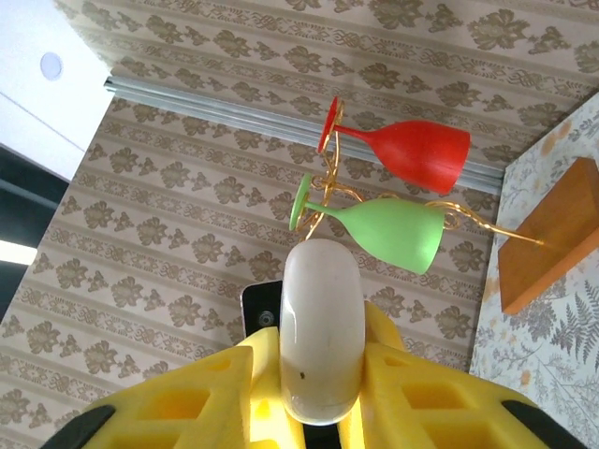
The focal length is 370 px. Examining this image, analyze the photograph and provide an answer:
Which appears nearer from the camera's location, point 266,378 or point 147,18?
point 266,378

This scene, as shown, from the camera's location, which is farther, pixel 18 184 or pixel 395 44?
pixel 18 184

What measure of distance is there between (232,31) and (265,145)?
0.928 ft

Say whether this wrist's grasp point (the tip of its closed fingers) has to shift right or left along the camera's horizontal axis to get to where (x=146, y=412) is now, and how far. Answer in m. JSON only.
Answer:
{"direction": "left", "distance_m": 0.028}

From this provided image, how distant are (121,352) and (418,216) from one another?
0.678m

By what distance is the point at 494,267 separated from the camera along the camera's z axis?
663mm

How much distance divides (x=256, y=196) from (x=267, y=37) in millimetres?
337

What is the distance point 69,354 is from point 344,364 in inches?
34.66

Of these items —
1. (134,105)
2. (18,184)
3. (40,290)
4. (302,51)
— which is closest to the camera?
(302,51)

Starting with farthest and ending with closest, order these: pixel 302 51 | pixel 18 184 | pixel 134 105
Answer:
pixel 18 184, pixel 134 105, pixel 302 51

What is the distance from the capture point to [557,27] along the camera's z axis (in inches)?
17.45

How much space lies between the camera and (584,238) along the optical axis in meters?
0.409

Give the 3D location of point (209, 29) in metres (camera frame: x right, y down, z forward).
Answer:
(-0.165, -0.346, 0.643)

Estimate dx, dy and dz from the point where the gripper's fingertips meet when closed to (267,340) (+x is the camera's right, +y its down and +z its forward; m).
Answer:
(-0.011, -0.004, 0.005)

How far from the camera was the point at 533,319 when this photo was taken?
491mm

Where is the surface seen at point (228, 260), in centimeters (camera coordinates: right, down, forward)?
(-16.1, 8.0, 80.2)

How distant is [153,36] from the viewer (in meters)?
0.706

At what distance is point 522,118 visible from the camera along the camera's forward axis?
0.614 metres

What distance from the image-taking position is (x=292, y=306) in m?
0.085

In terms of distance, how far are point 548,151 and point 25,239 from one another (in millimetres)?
3029

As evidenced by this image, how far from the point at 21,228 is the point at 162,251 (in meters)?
2.291

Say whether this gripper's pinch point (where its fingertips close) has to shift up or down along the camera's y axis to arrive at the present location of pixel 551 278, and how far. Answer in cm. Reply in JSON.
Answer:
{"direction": "down", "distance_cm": 3.4}

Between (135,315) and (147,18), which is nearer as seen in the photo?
(147,18)

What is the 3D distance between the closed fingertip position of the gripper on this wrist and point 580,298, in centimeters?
45.1

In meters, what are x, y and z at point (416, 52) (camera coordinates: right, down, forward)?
(0.174, -0.260, 0.551)

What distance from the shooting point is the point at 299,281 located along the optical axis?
0.287 feet

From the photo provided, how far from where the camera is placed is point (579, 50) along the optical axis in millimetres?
462
